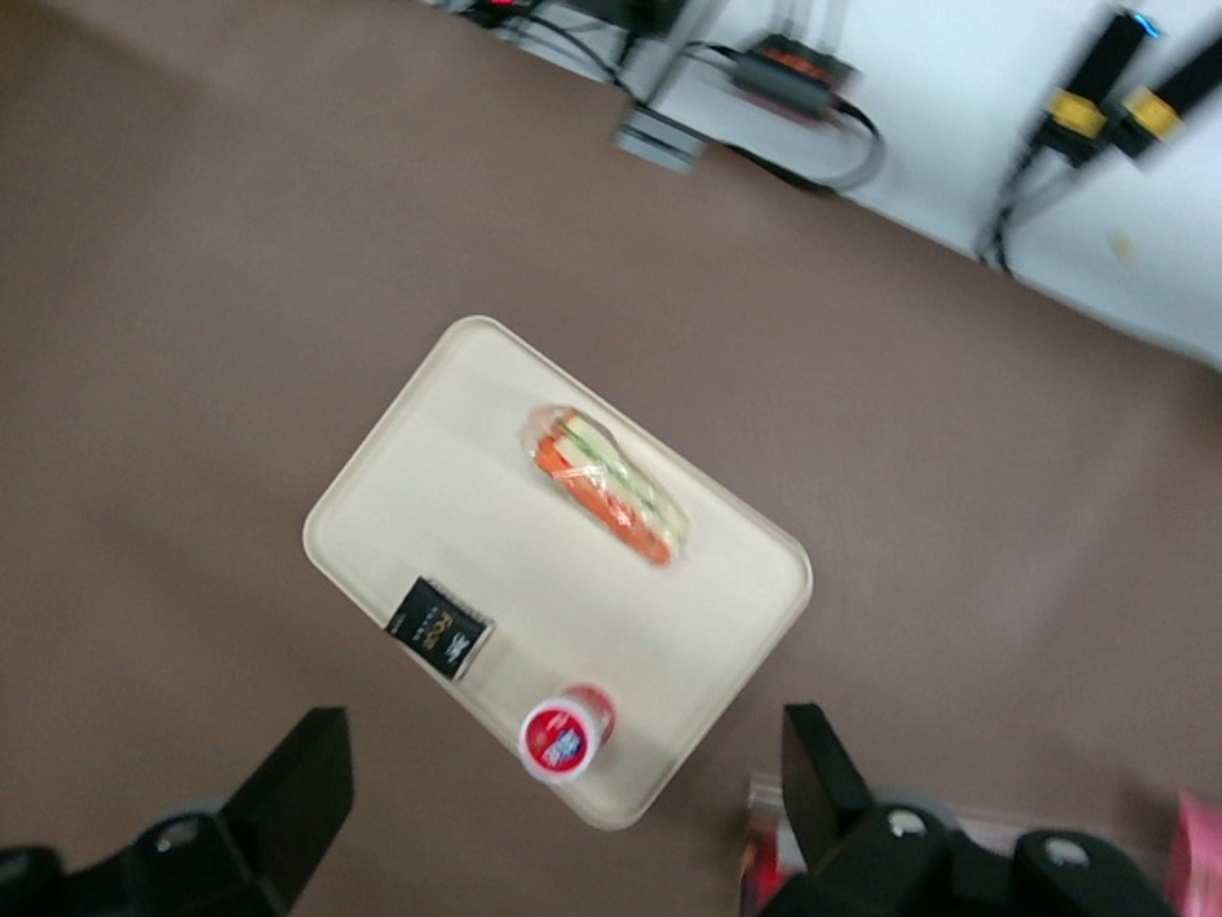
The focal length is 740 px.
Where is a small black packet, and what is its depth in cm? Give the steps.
Location: (443, 631)
Opposite edges: (401, 605), (474, 654)
Span in the image = √((474 − 401)² + (654 − 605)²) = 88 px
True span ≈ 7.3 cm
Distance from the camera = focal length × true span ÷ span in the image = 740 × 7.3 ÷ 88 = 61.4 cm
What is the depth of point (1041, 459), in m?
0.550
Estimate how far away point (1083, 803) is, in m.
0.511
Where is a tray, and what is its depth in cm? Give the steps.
Location: (440, 497)
Opposite edges: (370, 434), (724, 706)
Span in the image = √((724 − 370)² + (706 − 434)²) = 446 px
True span ≈ 38.3 cm
Distance from the camera = focal length × true span ÷ span in the image = 740 × 38.3 ÷ 446 = 63.5 cm
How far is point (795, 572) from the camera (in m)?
0.572
